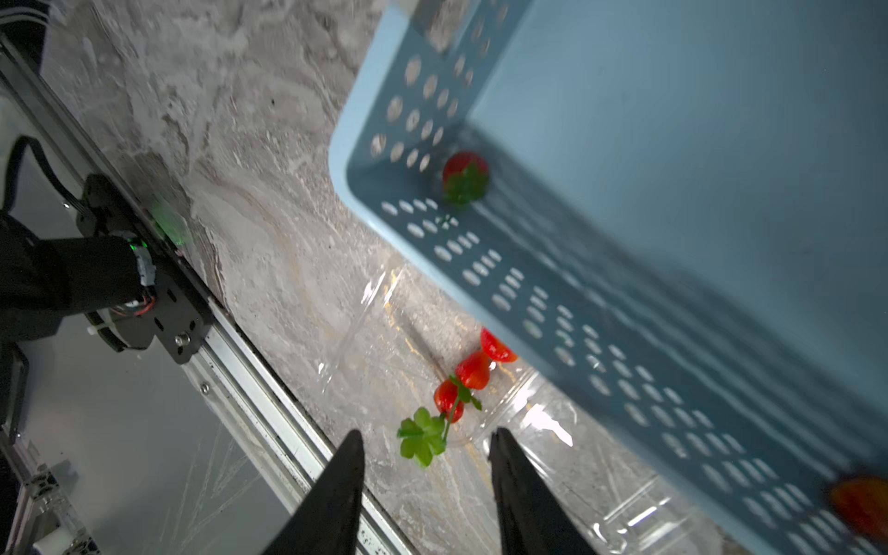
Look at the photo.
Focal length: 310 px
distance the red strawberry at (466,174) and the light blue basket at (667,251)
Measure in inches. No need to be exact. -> about 4 in
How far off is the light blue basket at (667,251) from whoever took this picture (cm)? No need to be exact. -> about 16 cm
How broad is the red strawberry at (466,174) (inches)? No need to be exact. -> about 1 in
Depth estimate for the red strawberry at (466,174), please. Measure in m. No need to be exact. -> about 0.17 m
